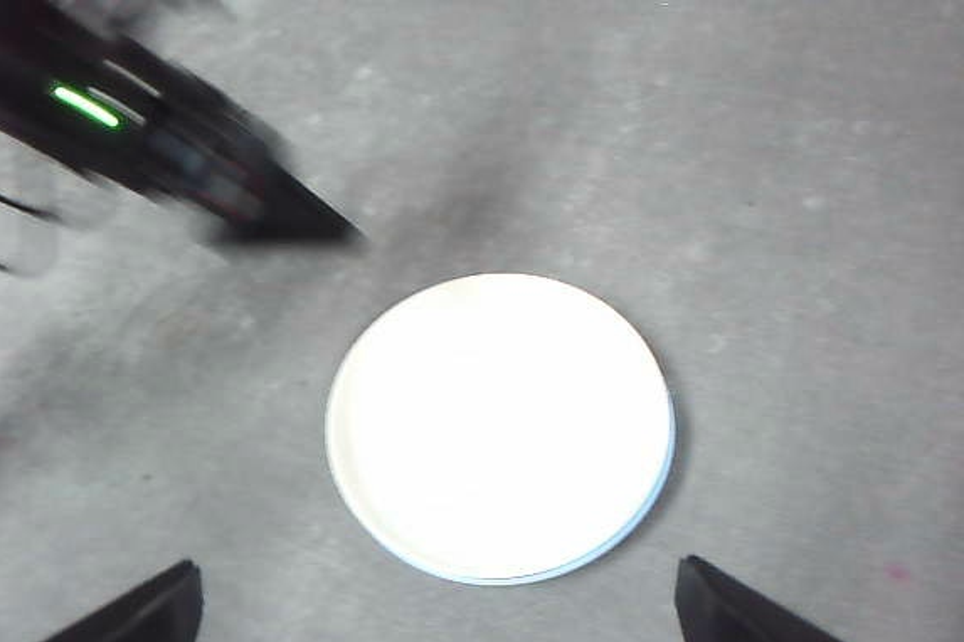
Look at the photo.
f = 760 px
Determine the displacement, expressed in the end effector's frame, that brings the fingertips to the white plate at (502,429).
4.0 centimeters right, 11.7 centimeters down, 33.4 centimeters forward

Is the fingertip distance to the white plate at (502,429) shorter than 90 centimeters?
yes

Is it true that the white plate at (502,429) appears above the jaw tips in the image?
yes

